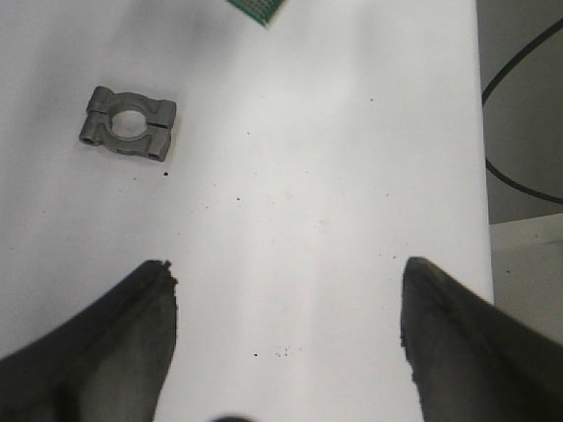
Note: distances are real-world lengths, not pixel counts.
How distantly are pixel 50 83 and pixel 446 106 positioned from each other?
0.27m

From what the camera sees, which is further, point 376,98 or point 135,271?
point 376,98

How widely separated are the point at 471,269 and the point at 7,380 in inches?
11.17

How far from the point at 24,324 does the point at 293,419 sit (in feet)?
0.50

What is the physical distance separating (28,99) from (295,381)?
0.24m

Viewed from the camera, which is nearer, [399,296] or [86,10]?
[399,296]

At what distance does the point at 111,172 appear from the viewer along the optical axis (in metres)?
0.30

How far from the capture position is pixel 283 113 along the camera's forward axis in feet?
1.08

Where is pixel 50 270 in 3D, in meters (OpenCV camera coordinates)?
(-0.129, 0.033, 0.276)

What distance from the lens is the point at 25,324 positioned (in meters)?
0.27

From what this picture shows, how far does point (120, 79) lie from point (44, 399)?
0.29 metres

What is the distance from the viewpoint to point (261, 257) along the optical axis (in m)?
0.29

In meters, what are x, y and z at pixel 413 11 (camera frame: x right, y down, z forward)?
(0.105, -0.158, 0.374)

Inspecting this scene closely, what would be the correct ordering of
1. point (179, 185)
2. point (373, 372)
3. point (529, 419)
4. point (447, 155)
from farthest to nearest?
1. point (447, 155)
2. point (179, 185)
3. point (373, 372)
4. point (529, 419)

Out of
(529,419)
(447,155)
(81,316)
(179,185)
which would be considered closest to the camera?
(529,419)

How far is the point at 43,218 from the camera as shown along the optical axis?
0.28m

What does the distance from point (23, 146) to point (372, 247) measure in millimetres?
225

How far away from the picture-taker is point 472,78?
35.7cm

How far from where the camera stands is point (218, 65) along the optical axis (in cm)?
33.5

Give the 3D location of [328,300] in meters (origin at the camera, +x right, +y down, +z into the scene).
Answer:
(0.028, 0.053, 0.289)

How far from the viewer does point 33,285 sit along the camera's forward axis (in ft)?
0.89

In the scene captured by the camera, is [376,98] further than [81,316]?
Yes

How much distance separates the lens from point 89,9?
33.8 cm
